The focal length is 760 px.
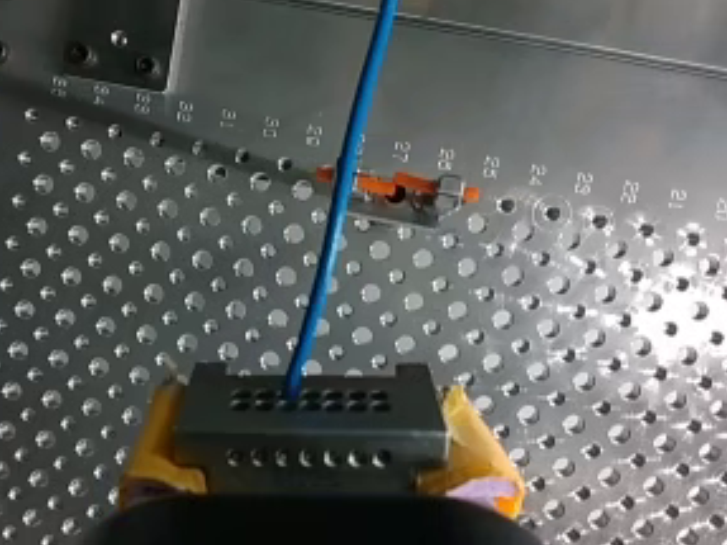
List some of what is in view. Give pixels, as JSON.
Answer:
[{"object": "orange-tipped clip", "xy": [398, 191]}, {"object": "blue cable", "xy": [335, 234]}, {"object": "grey connector", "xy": [310, 406]}]

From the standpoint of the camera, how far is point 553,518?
1.161ft

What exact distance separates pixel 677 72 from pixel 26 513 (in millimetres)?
360

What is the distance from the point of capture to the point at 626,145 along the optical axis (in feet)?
1.130

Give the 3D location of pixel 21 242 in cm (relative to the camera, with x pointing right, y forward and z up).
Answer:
(-16.1, 35.0, 1.5)

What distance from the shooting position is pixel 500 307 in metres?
0.349

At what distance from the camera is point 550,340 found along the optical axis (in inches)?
13.75

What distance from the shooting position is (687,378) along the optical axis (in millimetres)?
350

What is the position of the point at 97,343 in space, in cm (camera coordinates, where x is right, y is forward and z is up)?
(-12.6, 35.2, -3.4)

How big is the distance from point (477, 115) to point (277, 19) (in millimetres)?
98

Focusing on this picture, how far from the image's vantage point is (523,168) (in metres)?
0.345

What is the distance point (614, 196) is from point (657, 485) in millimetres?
131

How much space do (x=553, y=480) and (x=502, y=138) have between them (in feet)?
0.511

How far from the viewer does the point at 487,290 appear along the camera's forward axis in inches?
13.86

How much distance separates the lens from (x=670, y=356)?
1.146ft
